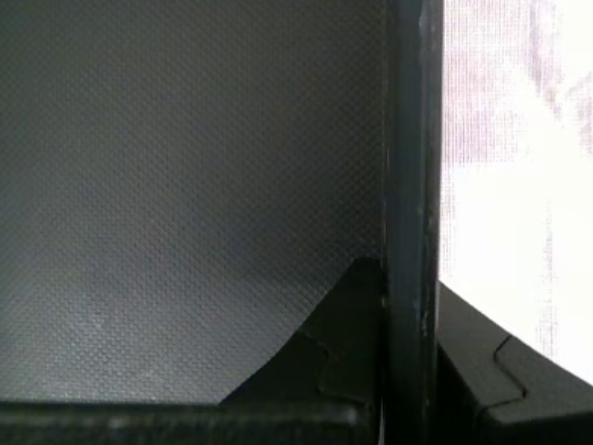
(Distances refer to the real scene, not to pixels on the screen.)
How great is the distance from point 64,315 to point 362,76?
10.1 cm

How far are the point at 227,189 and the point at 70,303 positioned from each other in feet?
0.18

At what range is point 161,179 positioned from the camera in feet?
0.50

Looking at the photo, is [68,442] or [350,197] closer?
[68,442]

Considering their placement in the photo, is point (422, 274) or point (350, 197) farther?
point (350, 197)

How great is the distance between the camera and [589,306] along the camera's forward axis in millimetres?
156

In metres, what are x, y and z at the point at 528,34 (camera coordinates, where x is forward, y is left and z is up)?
(0.151, -0.062, 0.051)

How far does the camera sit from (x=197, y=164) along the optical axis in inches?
5.88

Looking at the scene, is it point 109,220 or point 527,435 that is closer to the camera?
point 527,435

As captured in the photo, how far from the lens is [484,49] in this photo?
15.3 centimetres

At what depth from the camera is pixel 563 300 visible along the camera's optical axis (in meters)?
0.16

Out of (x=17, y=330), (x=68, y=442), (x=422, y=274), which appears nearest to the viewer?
(x=68, y=442)

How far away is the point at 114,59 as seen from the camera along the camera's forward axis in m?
0.15

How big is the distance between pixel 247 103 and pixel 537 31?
80 millimetres

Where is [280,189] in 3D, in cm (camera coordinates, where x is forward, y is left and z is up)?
(14.6, 0.4, 0.8)

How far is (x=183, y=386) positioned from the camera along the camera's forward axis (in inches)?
6.21

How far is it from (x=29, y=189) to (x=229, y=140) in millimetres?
57

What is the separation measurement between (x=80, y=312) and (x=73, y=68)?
0.210ft

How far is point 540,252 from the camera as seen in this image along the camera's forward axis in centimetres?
15.6

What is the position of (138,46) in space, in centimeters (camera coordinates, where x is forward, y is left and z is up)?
(14.8, 4.0, 4.5)

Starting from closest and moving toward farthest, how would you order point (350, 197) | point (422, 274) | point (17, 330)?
1. point (422, 274)
2. point (350, 197)
3. point (17, 330)

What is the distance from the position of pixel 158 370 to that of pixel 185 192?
0.05 m

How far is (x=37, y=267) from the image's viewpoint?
0.16 metres
